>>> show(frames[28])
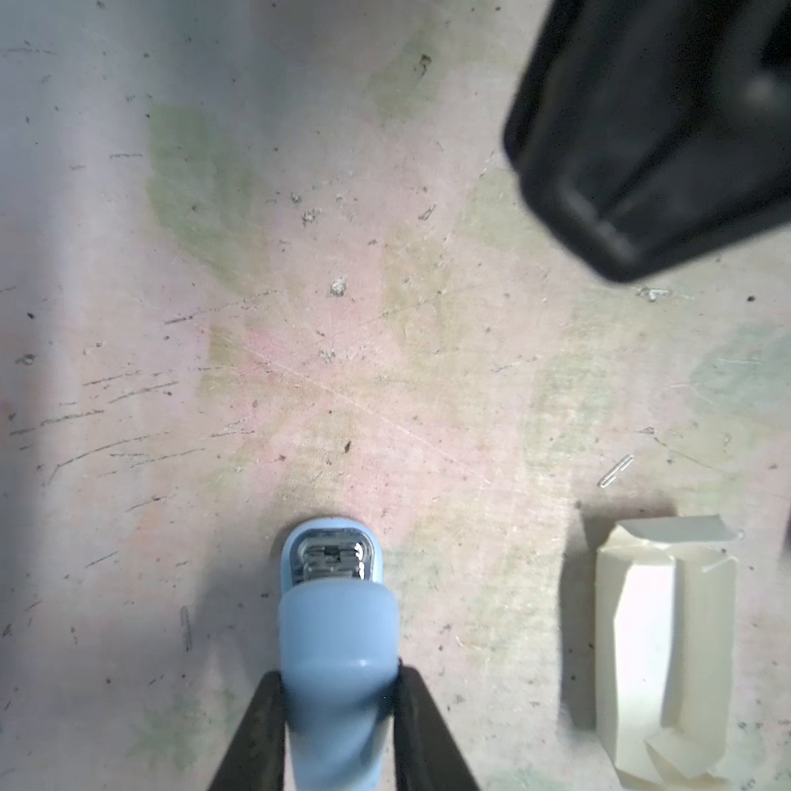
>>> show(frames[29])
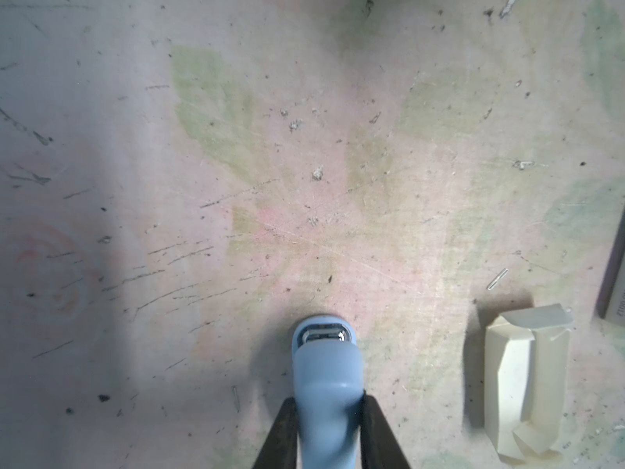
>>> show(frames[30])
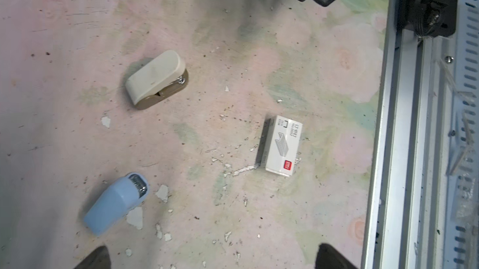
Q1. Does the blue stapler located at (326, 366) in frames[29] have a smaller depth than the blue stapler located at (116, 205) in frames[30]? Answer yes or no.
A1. Yes

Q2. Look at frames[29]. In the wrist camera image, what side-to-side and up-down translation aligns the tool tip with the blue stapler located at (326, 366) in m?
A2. Right by 0.000 m and up by 0.015 m

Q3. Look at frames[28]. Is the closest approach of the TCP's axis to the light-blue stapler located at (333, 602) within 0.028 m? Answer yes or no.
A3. Yes

